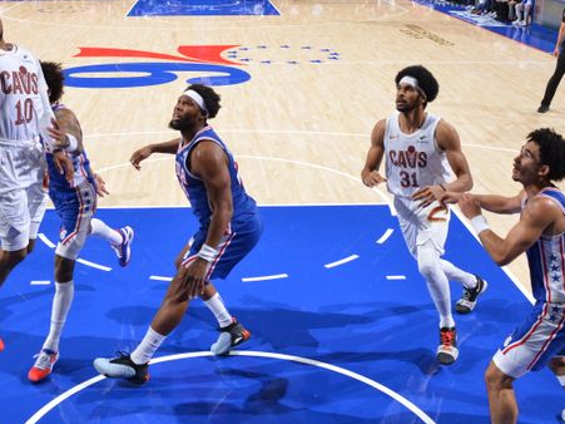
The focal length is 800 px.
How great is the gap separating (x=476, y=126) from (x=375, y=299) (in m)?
5.19

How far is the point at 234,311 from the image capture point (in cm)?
529

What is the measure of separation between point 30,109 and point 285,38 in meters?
13.2

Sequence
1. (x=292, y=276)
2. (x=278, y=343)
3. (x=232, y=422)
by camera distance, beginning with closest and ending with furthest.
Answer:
(x=232, y=422), (x=278, y=343), (x=292, y=276)

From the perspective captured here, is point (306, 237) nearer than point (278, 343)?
No

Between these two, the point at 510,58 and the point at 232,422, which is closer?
the point at 232,422

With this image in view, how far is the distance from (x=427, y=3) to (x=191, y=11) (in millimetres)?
8064

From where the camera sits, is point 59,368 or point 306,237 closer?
point 59,368

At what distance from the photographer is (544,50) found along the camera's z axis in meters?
16.0

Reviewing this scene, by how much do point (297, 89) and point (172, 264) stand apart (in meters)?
6.54

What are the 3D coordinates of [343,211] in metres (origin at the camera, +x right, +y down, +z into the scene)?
(0.54, -0.01, 7.14)

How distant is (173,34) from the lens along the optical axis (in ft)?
56.3

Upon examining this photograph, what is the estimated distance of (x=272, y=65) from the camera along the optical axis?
13.9 m

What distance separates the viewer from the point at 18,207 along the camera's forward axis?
4397mm

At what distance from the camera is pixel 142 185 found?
7.77 m

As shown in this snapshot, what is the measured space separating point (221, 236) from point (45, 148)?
1182 mm

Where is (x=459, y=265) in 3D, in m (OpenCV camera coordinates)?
(1.31, 0.40, 6.08)

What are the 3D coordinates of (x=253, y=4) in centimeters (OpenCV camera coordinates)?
(-86, -614, 2345)

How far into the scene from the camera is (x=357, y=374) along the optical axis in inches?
182

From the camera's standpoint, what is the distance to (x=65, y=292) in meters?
4.44

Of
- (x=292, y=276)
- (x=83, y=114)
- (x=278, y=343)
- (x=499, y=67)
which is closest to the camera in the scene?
(x=278, y=343)

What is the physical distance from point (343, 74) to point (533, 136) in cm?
987

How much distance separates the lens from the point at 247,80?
12.5 m
